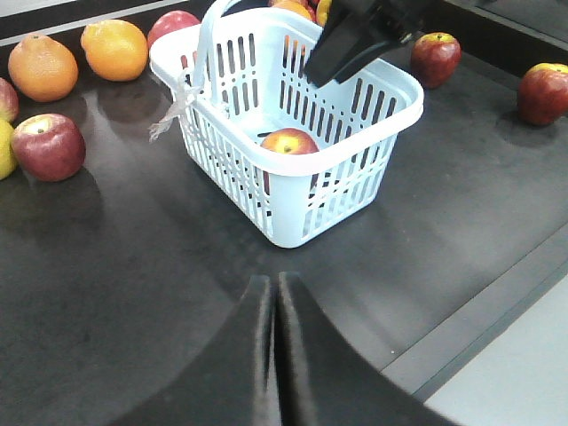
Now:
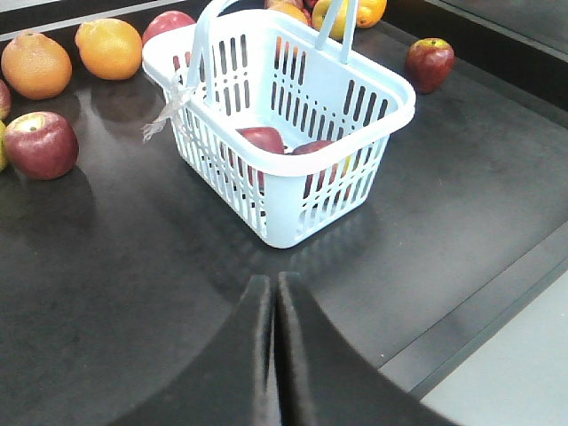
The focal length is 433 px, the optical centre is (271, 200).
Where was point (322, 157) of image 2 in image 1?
[328, 156]
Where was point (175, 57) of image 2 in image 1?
[183, 56]
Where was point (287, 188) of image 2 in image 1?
[293, 188]
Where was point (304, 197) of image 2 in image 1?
[310, 197]
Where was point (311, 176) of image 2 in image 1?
[316, 175]
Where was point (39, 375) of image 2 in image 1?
[51, 375]
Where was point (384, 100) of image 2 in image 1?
[392, 98]
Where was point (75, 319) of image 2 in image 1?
[86, 319]
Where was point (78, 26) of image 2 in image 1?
[83, 28]
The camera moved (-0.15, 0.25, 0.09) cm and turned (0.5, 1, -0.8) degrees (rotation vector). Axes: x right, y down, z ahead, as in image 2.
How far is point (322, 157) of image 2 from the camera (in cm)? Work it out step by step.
In image 1: (328, 156)
Lens distortion: small
With the camera's turn undone = (328, 156) rotated by (-0.5, -1, 0.8) degrees = (321, 161)
Parallax in y = 161 − 157 = 4 px, too small to triangulate
Estimated depth ≈ 37.1 cm
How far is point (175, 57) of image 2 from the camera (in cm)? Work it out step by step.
In image 1: (183, 56)
Lens distortion: small
With the camera's turn undone = (183, 56) rotated by (-0.5, -1, 0.8) degrees = (177, 58)
Parallax in x = 177 − 175 = 2 px, too small to triangulate
Estimated depth ≈ 50.9 cm
